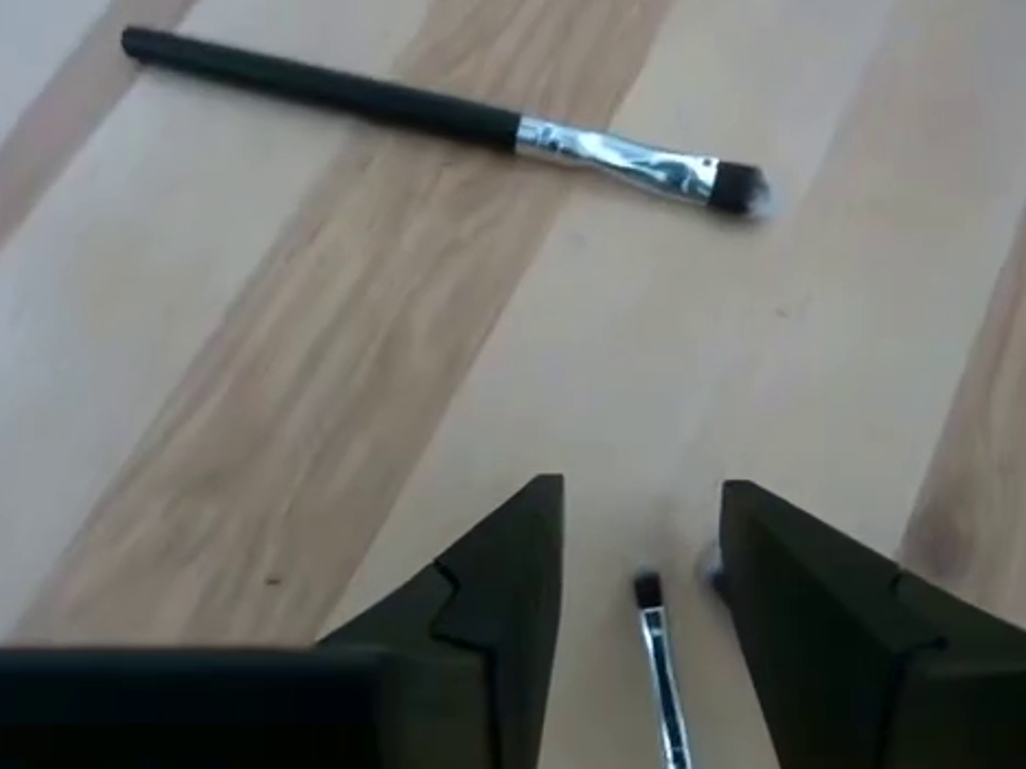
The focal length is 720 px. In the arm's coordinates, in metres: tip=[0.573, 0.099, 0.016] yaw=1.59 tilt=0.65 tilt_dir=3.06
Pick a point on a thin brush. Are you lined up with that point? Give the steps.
Thin brush: pixel (656, 653)
Going straight down, the gripper lands at: (625, 520)
Error right in the image ≈ 0.006 m
Error up in the image ≈ -0.023 m
Image right, in the arm's axes = (cos(yaw), sin(yaw)) = (cos(1.59), sin(1.59)) = (-0.019, 1.000)
Image up, in the arm's axes = (-sin(yaw), cos(yaw)) = (-1.000, -0.019)
Move = error right * image right + error up * image up = 0.006 * (-0.019, 1.000) + (-0.023) * (-1.000, -0.019) = (0.023, 0.006) m
Target = tip + move = (0.573, 0.099) + (0.023, 0.006) = (0.596, 0.105) m
Length of the move = sqrt(0.023^2 + 0.006^2) = 0.024 m
Lined up (within 0.02 m)? 0.024 >= 0.02, so no
